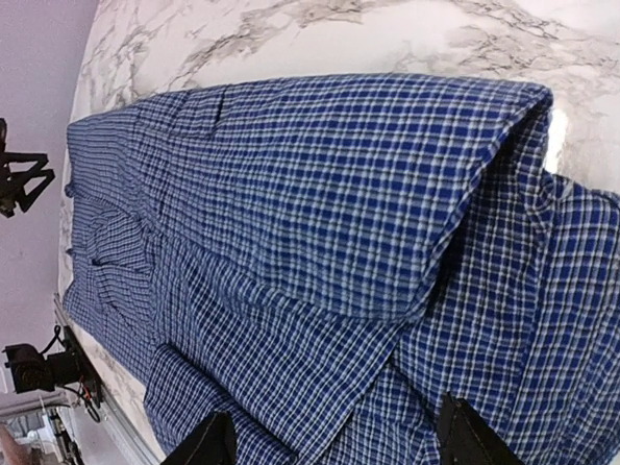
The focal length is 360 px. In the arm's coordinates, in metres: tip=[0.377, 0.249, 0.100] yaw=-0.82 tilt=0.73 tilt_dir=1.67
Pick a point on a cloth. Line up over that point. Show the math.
Cloth: pixel (311, 255)
Where the gripper would land: (422, 355)
Gap right in the image: about -0.041 m
Gap up in the image: about 0.046 m
Image right, in the arm's axes = (cos(yaw), sin(yaw)) = (cos(-0.82), sin(-0.82)) = (0.682, -0.731)
Image up, in the arm's axes = (-sin(yaw), cos(yaw)) = (0.731, 0.682)
Move = gap right * image right + gap up * image up = -0.041 * (0.682, -0.731) + 0.046 * (0.731, 0.682) = (0.006, 0.061) m
Target = tip + move = (0.377, 0.249) + (0.006, 0.061) = (0.383, 0.310) m
Length of the move = sqrt(0.006^2 + 0.061^2) = 0.061 m
Already lined up (within 0.02 m)? 0.061 >= 0.02, so no
